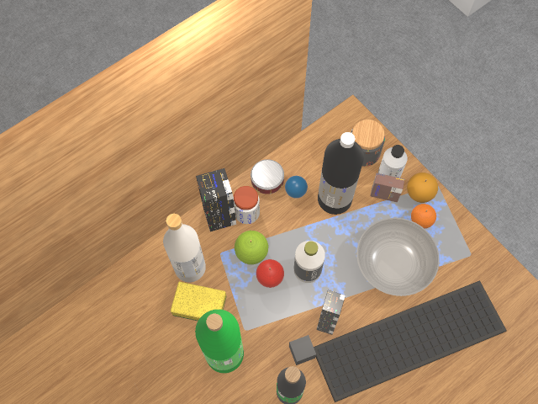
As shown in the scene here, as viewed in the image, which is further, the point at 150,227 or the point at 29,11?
the point at 29,11

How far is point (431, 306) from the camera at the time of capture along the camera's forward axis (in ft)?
5.13

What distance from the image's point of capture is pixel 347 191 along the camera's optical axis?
1558 millimetres

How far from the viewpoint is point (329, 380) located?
1500 millimetres

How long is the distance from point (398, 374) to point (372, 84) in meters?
1.44

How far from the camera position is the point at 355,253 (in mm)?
1635

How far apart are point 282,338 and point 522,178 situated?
4.491ft

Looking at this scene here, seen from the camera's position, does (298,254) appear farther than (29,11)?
No

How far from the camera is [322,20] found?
2.78 m

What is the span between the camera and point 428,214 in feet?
5.30

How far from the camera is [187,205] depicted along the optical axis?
2.18 meters

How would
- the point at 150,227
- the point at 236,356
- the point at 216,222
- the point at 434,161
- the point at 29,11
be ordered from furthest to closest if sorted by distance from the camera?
the point at 29,11
the point at 434,161
the point at 150,227
the point at 216,222
the point at 236,356

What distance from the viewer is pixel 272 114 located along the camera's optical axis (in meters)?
2.08

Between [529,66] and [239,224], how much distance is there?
1627 mm

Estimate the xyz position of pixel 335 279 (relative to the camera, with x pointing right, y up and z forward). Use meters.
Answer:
(0.161, -0.187, 1.609)

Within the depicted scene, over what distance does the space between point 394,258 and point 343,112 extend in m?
0.43

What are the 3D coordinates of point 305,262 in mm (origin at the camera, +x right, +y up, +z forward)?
(82, -135, 1499)

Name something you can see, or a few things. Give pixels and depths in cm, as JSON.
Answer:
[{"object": "sponge", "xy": [196, 300], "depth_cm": 155.0}, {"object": "bottle", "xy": [220, 340], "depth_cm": 128.6}]
